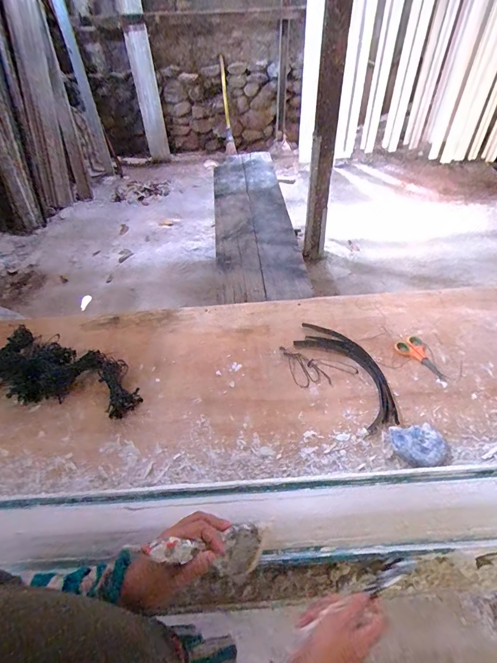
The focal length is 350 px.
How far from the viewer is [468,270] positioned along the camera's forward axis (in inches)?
85.00

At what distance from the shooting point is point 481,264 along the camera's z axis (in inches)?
86.66

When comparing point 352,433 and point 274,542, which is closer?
point 274,542

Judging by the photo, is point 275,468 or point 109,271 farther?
point 109,271

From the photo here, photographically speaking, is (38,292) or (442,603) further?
(38,292)

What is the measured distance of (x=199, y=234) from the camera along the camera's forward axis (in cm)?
261.9

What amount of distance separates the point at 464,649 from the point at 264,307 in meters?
1.127

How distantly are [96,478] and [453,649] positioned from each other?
1146 millimetres

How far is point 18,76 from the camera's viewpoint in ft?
6.579

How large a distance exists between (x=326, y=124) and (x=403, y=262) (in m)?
1.025

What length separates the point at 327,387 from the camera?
0.713 meters

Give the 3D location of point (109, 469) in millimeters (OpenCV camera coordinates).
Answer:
(-239, 237, 609)

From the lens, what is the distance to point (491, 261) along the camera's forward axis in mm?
2230

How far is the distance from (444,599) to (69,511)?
117.5cm

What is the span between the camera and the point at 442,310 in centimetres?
84.1

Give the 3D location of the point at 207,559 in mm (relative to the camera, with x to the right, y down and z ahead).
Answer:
(-47, 257, 399)

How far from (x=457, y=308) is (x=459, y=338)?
0.329ft

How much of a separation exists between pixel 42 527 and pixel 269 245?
1.303 m

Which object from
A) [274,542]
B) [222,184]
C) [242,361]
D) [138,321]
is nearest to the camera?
[274,542]

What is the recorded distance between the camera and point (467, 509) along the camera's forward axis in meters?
0.488

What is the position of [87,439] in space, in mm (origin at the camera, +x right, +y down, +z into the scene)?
(-297, 199, 651)

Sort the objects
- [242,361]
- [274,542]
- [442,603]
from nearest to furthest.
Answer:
[274,542] < [242,361] < [442,603]

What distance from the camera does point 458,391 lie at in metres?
0.691
